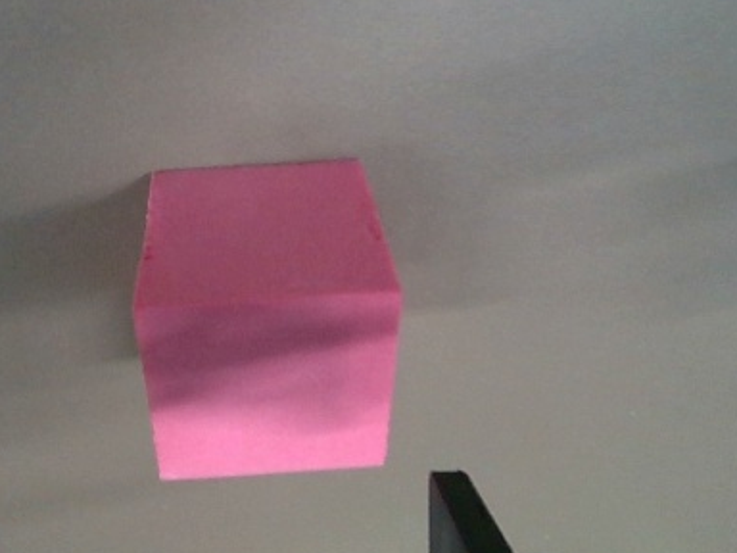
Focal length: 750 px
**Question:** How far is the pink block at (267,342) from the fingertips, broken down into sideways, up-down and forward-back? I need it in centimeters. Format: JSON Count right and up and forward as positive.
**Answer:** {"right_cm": 1.2, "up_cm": 3.0, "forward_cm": 0.6}

